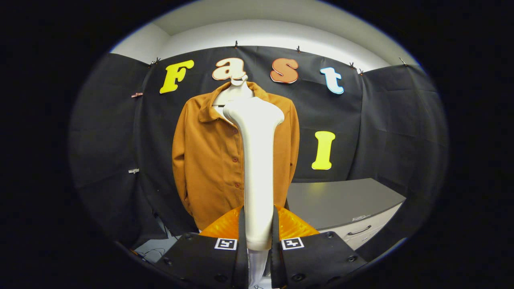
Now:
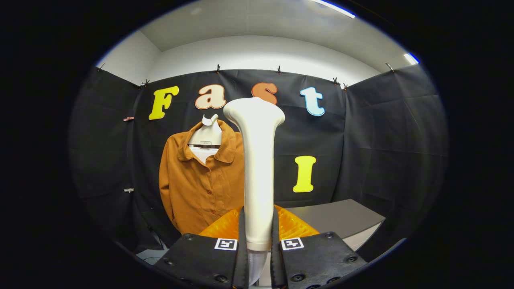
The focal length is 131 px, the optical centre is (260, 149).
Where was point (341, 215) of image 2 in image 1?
[367, 190]
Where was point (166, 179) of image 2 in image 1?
[182, 147]
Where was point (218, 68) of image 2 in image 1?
[236, 44]
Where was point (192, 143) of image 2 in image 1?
[216, 104]
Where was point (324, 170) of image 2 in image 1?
[342, 148]
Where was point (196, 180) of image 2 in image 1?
[219, 145]
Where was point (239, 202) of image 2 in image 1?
hidden
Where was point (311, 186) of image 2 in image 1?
[329, 164]
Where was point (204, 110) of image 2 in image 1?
[222, 80]
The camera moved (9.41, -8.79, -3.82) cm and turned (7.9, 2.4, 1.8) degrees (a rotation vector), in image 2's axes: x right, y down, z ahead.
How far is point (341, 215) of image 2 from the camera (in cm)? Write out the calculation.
Match in image 1: (367, 190)
Lens distortion: too large to triangulate
Estimated depth ≈ 41.2 cm
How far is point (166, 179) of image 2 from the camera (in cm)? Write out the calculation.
Match in image 1: (182, 147)
Lens distortion: too large to triangulate
Estimated depth ≈ 42.1 cm
